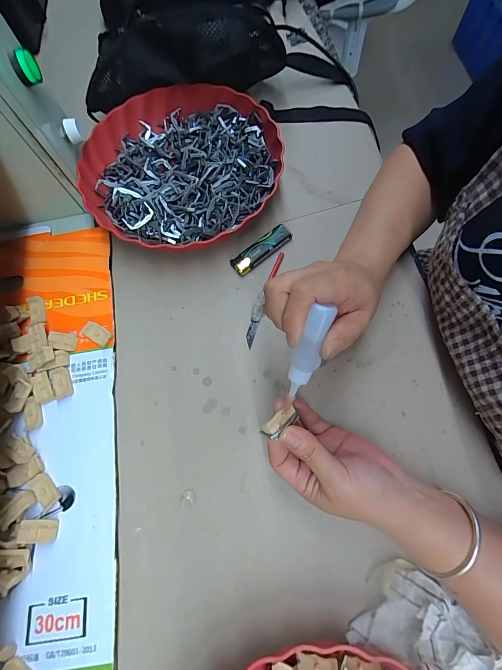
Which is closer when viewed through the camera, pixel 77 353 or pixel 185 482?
pixel 185 482

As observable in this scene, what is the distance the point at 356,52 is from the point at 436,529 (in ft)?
4.60

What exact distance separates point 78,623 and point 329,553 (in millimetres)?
217

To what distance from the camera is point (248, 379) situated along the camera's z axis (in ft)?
1.12

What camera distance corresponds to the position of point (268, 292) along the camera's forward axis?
0.23 m

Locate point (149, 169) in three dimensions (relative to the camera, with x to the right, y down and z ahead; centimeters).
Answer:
(-13.2, -21.6, 41.3)

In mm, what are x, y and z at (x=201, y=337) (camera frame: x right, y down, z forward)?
(-55, 2, 360)

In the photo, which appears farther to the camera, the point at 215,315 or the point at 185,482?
the point at 215,315

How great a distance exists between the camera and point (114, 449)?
0.32 meters

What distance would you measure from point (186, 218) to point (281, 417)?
25.8cm

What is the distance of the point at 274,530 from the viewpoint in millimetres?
297

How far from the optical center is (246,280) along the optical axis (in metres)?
0.38

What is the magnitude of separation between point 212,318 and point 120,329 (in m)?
0.10

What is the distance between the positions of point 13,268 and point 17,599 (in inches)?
13.05

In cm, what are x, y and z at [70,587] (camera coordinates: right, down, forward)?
(-15.4, 21.5, 28.0)

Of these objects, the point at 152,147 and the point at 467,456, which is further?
the point at 152,147

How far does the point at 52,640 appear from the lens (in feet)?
0.88

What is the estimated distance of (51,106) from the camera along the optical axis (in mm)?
344

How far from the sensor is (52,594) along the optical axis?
0.918 feet

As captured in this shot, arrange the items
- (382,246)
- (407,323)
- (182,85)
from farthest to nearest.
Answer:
1. (182,85)
2. (407,323)
3. (382,246)

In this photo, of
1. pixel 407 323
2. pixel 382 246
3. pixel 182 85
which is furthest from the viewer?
pixel 182 85

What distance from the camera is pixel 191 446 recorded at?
1.062 ft

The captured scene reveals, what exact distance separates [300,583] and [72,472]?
0.763 feet
